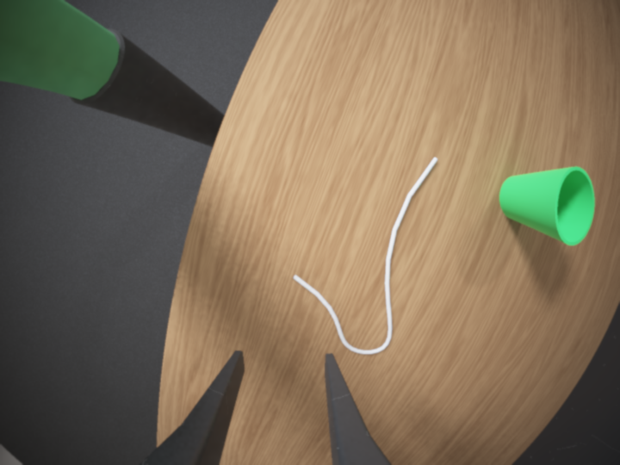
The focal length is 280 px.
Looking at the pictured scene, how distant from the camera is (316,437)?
0.305 meters

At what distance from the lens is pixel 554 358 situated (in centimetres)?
30.3

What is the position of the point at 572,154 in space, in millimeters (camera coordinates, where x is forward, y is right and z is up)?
(246, 344, 102)

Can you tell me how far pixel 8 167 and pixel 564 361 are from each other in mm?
2045

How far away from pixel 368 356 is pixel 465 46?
0.355 m

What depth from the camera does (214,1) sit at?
0.718m

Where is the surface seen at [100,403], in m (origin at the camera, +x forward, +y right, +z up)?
(1.014, -1.121, -0.914)

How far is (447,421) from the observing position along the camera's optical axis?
31.1cm

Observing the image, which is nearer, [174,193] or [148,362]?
[174,193]

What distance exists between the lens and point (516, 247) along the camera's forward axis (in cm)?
26.5

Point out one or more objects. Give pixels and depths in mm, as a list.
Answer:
- cup (541, 202): 183 mm

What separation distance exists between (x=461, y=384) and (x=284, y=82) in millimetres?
409

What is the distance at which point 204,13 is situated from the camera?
726mm

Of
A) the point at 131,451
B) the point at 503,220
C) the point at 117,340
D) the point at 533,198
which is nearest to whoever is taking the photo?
the point at 533,198

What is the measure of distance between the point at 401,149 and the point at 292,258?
144 mm

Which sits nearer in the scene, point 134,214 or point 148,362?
point 134,214

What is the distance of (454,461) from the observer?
33.7 centimetres

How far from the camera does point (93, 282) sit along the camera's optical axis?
2.918 feet
